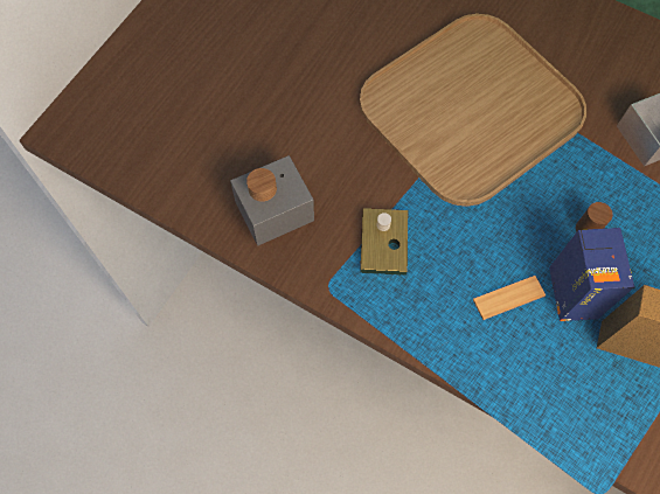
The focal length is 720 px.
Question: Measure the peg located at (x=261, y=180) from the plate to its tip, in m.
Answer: 0.022

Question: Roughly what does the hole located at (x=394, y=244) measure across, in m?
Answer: 0.017

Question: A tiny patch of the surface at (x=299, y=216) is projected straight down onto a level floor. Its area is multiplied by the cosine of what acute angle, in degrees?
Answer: 90

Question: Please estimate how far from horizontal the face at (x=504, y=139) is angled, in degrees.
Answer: 0

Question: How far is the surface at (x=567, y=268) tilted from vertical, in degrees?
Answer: 0

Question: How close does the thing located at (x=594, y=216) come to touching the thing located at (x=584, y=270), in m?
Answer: 0.040

